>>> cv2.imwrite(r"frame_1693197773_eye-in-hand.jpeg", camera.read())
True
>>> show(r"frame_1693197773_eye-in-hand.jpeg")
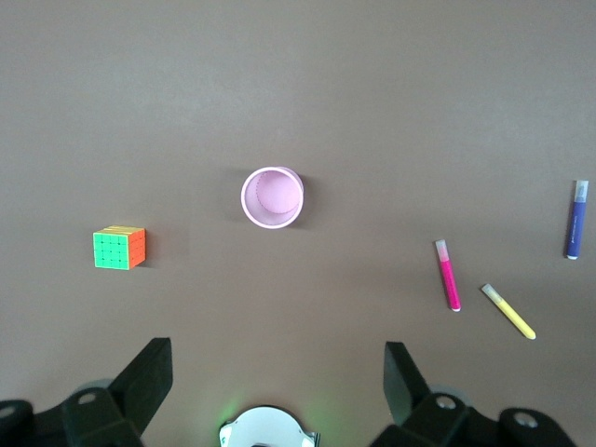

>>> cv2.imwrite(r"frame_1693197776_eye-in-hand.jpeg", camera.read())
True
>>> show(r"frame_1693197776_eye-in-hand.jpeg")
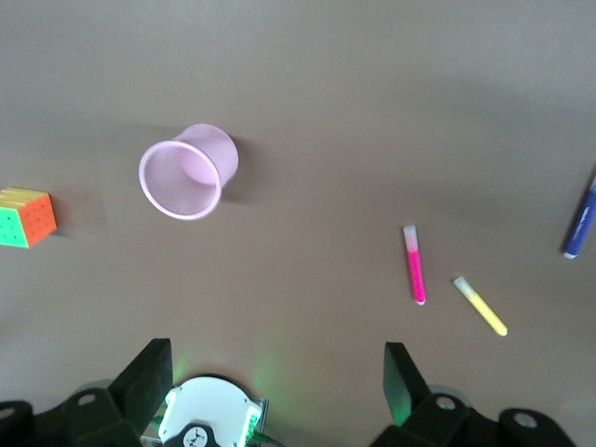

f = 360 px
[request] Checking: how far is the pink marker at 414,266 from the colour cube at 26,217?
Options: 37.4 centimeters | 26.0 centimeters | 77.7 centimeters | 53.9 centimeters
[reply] 53.9 centimeters
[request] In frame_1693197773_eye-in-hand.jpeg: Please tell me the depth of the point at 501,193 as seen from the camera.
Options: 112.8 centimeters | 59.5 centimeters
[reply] 59.5 centimeters
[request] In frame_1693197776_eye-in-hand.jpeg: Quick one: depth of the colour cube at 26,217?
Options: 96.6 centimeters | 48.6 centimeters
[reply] 48.6 centimeters
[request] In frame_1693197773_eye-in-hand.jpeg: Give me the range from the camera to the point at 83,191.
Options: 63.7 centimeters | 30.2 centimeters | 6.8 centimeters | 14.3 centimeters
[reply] 63.7 centimeters
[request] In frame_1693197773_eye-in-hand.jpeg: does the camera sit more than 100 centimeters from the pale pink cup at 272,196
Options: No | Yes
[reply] No
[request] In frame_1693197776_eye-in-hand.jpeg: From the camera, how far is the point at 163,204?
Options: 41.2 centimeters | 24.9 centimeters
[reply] 41.2 centimeters
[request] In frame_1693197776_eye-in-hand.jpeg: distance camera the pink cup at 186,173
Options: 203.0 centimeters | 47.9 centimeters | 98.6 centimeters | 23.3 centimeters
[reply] 47.9 centimeters
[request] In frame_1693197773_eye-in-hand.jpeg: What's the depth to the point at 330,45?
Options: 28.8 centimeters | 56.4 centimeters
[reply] 56.4 centimeters
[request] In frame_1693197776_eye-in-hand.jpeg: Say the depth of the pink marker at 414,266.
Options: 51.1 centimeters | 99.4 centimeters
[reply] 51.1 centimeters
